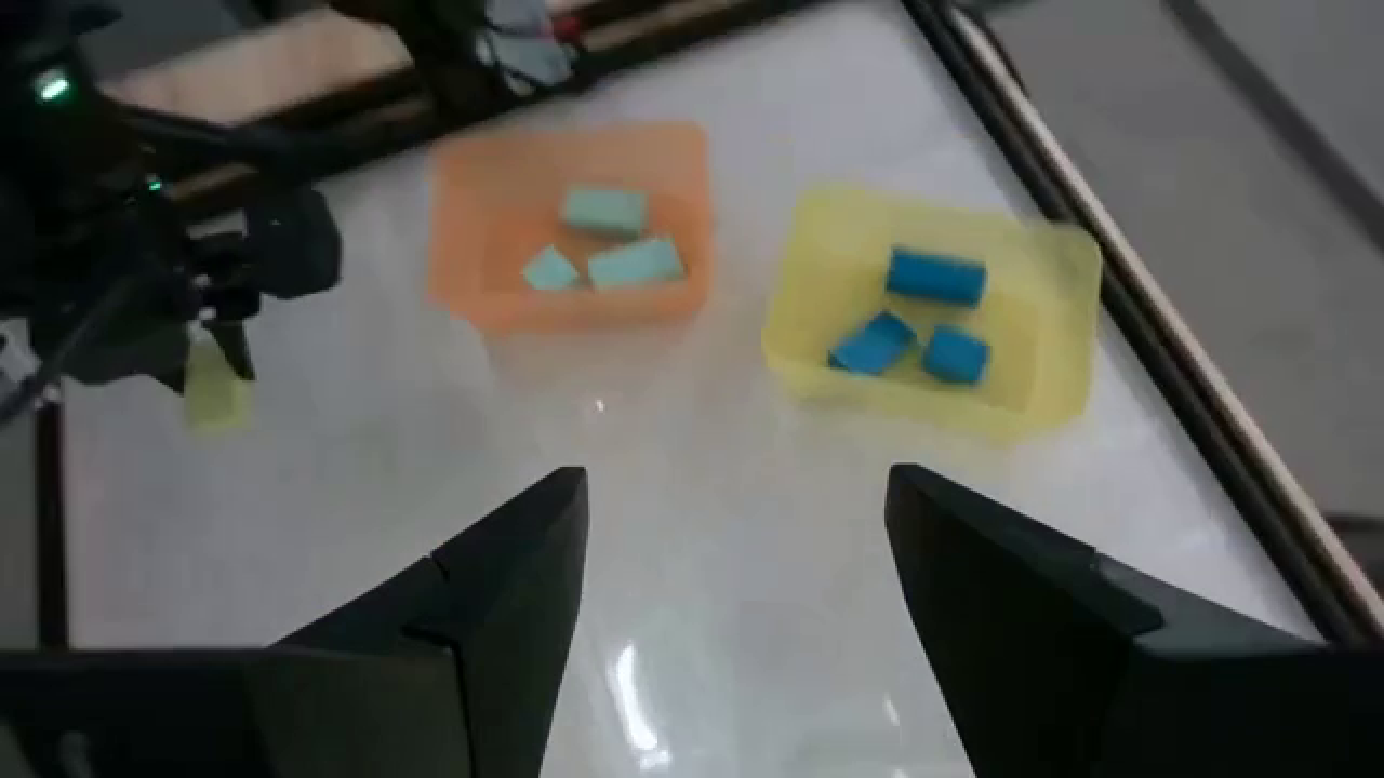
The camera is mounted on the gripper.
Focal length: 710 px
> Would sliding the dark blue block @ (930, 277) a little leftward in the image bring it nearer to the light teal block @ (641, 262)?
yes
> If a finger tracing straight across the picture must touch the light teal block @ (641, 262) before the dark blue block @ (930, 277), does it start from the left or right?
left
